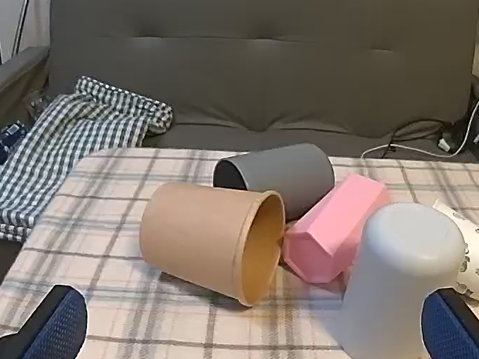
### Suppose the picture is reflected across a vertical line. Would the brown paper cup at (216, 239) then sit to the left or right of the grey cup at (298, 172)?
right

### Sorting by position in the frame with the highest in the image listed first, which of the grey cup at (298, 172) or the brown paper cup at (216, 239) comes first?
the grey cup

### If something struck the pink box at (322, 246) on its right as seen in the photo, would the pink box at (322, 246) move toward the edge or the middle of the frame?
the middle

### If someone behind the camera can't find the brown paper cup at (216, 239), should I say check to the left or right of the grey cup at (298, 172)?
left

